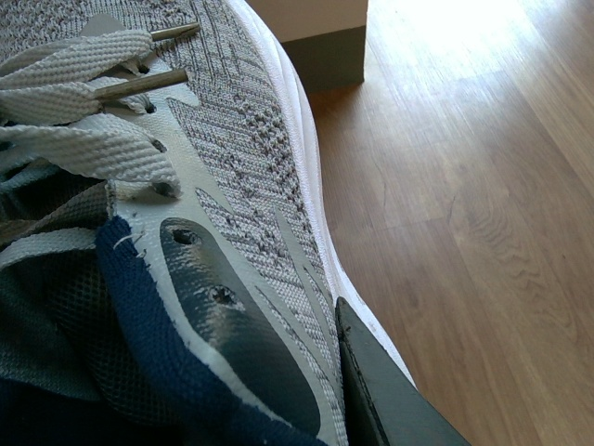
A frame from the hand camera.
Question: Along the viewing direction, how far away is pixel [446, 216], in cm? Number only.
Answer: 56.4

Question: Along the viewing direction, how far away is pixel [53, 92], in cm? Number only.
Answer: 7.6

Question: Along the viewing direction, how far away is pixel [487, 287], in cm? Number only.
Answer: 50.9

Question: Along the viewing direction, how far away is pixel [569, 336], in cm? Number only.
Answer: 47.0

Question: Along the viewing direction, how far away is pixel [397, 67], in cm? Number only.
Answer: 72.0

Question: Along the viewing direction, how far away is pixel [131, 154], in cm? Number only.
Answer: 6.8

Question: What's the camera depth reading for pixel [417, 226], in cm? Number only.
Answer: 56.2

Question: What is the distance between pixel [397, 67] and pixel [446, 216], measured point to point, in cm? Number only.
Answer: 33.6

